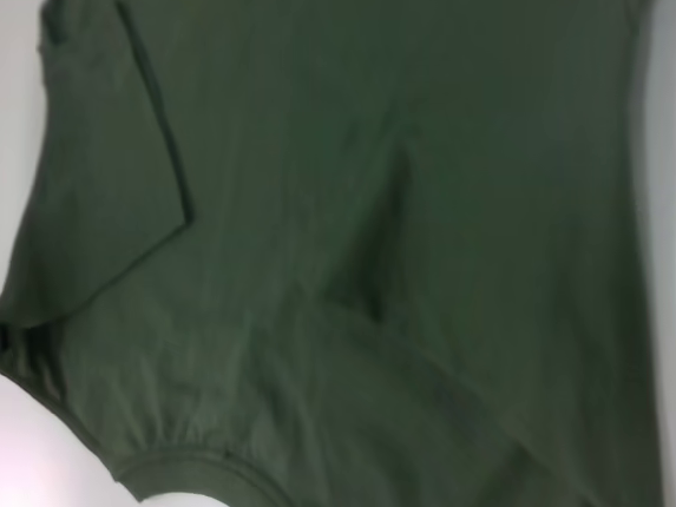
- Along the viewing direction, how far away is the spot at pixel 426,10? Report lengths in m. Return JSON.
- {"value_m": 0.327}
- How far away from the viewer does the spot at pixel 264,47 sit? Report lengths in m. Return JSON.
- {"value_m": 0.400}
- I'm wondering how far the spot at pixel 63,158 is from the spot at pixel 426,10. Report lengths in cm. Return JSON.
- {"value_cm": 31.9}
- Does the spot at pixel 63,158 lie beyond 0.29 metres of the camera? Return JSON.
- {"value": true}
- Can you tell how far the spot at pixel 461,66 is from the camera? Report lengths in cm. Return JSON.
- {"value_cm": 31.2}
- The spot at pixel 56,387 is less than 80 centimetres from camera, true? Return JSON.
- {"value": true}
